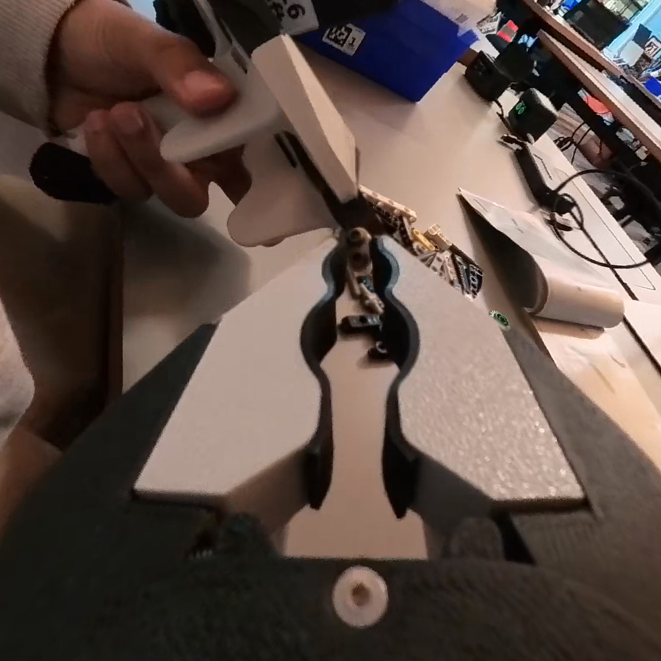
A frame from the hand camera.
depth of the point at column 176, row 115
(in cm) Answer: It's roughly 19.7 centimeters from the lens.
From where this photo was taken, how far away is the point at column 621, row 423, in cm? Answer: Approximately 36.2 centimeters.
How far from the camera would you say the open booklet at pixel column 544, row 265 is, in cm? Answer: Approximately 38.3 centimeters.
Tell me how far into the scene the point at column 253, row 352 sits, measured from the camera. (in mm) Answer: Around 90 millimeters.
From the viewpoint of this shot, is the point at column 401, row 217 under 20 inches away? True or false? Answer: true
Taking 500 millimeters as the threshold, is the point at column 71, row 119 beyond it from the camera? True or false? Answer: false
